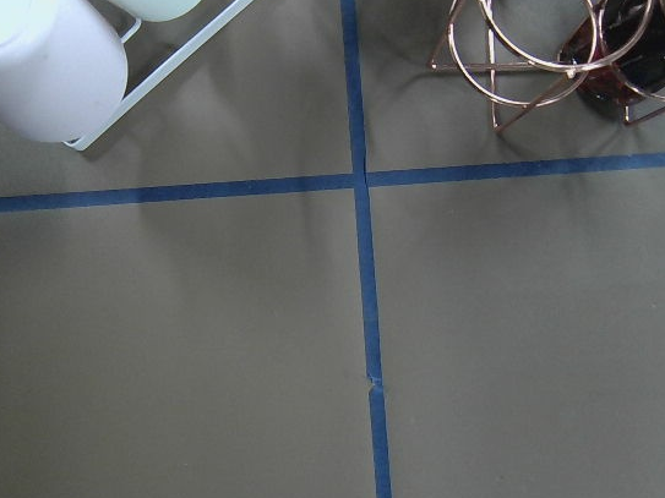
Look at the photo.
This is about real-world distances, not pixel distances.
A straight line from the point at (646, 328) to the point at (162, 403) would be 32 centimetres long.
The Euclidean distance from the point at (21, 94) to the point at (317, 288) measures 20 centimetres.
The Euclidean distance from the point at (300, 285) to the point at (314, 455) measures 11 centimetres.
